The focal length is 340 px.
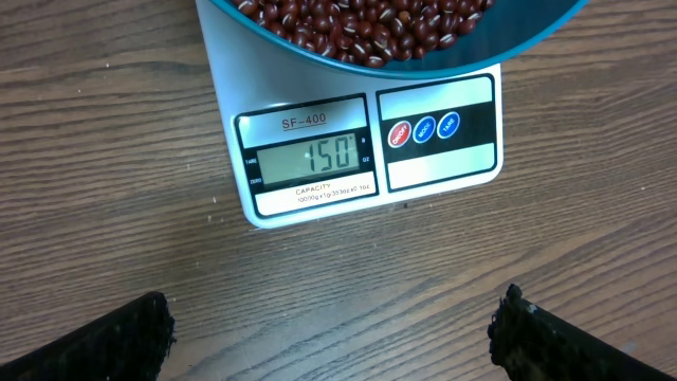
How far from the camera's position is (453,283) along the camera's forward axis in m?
0.225

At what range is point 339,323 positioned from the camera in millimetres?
216

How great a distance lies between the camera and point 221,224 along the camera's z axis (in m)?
0.197

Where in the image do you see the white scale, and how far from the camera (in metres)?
(436, 168), 0.197 metres

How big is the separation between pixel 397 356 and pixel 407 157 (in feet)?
0.432

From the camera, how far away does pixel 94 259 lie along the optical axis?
0.615ft

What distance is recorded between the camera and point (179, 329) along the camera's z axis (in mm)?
200

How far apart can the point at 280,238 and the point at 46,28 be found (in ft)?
0.528

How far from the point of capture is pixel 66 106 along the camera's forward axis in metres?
0.177

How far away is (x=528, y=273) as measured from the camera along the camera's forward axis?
0.234 m

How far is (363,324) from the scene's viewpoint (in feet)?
0.717

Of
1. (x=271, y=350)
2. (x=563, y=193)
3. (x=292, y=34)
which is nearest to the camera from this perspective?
(x=292, y=34)

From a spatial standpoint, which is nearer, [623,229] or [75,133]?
[75,133]

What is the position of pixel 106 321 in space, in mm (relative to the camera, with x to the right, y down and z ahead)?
(-51, 28, 74)

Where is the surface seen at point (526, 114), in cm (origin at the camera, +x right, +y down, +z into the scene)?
(11.9, -4.9, 22.0)

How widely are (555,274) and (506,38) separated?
19.0 cm

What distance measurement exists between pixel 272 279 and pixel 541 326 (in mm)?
155

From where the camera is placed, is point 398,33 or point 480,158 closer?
point 398,33
